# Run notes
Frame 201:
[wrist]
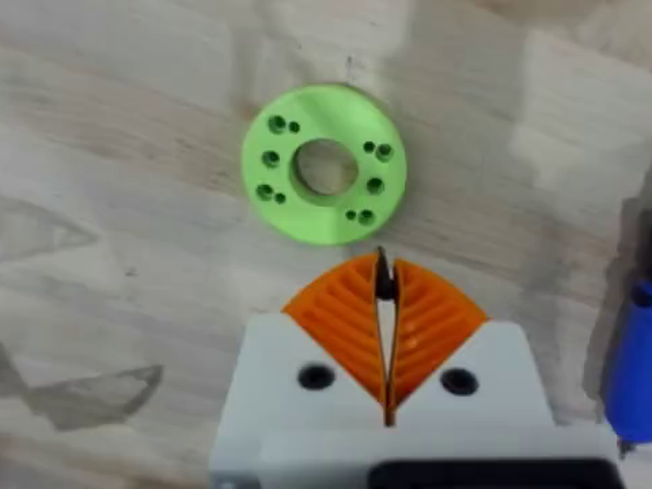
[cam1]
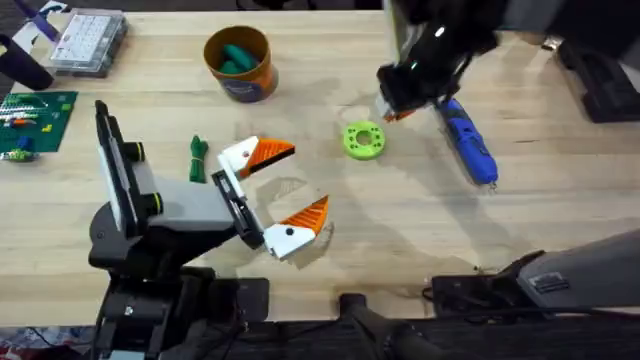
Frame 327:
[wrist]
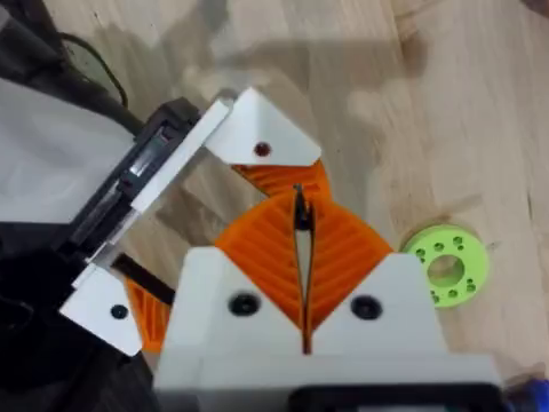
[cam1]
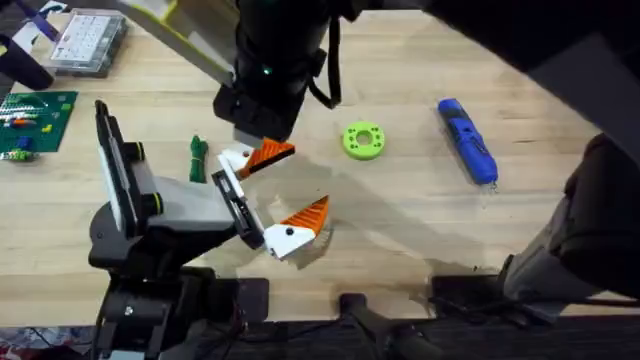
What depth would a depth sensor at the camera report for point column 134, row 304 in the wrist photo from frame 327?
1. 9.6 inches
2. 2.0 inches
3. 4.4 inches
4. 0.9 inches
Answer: 1. 9.6 inches
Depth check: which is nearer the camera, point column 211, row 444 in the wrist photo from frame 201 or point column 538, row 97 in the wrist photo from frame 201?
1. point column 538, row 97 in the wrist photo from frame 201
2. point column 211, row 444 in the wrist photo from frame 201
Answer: 1. point column 538, row 97 in the wrist photo from frame 201
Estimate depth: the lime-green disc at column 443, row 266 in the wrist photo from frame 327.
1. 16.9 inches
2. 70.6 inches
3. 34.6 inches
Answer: 1. 16.9 inches
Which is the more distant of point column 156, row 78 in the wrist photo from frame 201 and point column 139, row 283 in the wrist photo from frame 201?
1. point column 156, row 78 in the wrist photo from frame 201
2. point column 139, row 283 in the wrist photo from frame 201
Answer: 2. point column 139, row 283 in the wrist photo from frame 201
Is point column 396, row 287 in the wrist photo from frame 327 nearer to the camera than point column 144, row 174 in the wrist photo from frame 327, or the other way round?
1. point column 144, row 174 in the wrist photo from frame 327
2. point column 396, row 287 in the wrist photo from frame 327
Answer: 2. point column 396, row 287 in the wrist photo from frame 327
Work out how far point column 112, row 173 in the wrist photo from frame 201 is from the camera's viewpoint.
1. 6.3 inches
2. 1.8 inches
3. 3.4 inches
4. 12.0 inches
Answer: 4. 12.0 inches
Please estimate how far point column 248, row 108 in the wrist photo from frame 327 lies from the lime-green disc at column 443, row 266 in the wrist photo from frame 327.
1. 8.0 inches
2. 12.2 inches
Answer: 2. 12.2 inches
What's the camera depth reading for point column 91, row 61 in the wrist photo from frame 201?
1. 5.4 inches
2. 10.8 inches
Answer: 2. 10.8 inches
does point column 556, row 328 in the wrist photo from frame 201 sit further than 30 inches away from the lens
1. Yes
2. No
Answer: 2. No
